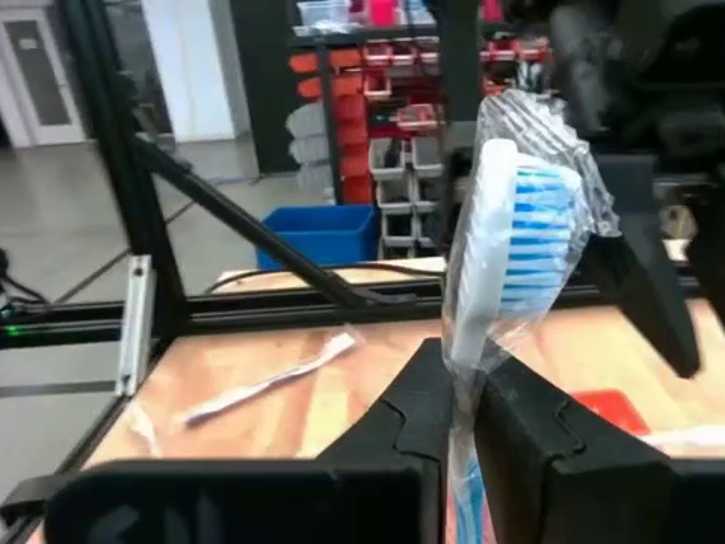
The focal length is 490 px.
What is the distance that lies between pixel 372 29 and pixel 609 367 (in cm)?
213.1

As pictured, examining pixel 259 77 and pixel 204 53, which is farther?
pixel 204 53

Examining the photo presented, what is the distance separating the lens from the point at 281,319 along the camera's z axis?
23.33 inches

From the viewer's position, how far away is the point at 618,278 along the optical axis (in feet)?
0.562

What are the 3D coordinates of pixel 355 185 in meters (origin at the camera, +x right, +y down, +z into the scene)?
(-0.029, -0.455, 2.576)

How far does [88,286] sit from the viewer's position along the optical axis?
2.932 metres

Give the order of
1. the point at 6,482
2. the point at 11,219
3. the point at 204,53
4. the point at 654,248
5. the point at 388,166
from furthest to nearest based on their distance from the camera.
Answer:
the point at 204,53 → the point at 11,219 → the point at 388,166 → the point at 6,482 → the point at 654,248

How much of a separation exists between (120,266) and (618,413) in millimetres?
3320

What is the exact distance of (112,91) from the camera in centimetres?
49.6

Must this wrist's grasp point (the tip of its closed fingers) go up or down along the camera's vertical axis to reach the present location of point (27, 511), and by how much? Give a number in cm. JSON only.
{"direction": "down", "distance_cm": 16.2}

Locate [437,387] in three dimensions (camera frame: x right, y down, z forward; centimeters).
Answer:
(1.2, 1.9, 7.7)

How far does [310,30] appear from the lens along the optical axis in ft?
7.744

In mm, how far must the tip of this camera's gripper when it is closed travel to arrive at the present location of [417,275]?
563

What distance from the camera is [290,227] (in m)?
2.531

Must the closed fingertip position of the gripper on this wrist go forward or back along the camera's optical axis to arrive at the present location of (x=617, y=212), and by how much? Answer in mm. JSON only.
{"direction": "forward", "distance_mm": 59}

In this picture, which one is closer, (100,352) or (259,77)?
(100,352)

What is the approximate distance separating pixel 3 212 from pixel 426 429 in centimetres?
520.4

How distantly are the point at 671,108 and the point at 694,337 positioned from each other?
0.090m

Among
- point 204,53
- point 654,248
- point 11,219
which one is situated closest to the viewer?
point 654,248

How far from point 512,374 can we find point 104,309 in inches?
26.47

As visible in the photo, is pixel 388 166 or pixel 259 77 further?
pixel 259 77

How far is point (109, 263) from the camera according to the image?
10.435ft

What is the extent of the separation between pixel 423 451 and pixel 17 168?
628.7 centimetres

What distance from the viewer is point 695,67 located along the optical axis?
16.5 cm

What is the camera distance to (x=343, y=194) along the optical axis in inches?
103.72

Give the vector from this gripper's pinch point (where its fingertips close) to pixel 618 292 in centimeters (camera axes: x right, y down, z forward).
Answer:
(7.4, -1.1, 6.5)

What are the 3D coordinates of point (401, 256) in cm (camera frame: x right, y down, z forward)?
(18.6, -7.4, 228.8)
